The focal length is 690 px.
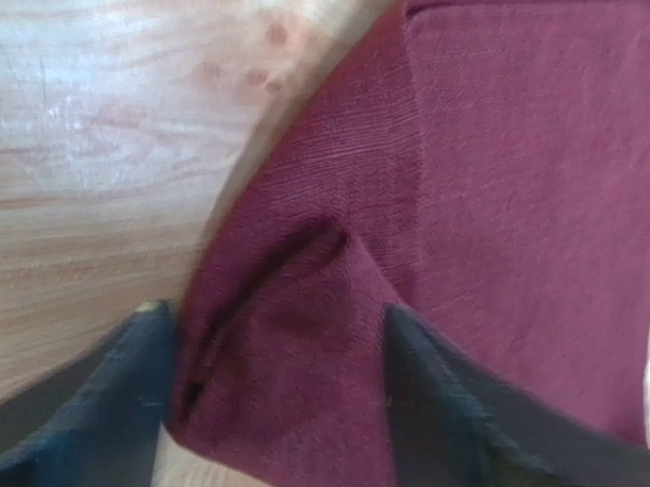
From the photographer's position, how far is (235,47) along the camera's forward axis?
0.489 feet

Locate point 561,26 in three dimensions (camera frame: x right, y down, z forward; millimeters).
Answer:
(74, -68, 220)

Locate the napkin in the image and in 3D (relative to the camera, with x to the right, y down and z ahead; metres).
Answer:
[293, 324], at (-0.008, 0.020, 0.174)

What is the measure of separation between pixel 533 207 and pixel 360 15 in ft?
0.322

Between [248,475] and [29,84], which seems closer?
[29,84]

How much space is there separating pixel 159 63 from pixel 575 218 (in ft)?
0.557

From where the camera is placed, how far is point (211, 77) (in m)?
0.147

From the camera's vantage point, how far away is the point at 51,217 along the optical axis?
13.2cm

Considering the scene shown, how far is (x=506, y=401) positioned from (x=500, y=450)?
21 millimetres

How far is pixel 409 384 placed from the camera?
0.113m

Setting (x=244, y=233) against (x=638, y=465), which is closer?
(x=638, y=465)

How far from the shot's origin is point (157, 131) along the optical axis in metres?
0.142

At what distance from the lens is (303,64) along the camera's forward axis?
0.162 meters

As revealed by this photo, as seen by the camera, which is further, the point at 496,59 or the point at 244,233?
the point at 496,59

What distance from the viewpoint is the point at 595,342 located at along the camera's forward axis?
0.286 m

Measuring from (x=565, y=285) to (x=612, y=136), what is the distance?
56 millimetres

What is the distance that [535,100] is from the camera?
0.722 feet

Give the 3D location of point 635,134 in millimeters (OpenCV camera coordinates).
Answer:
(116, -41, 265)
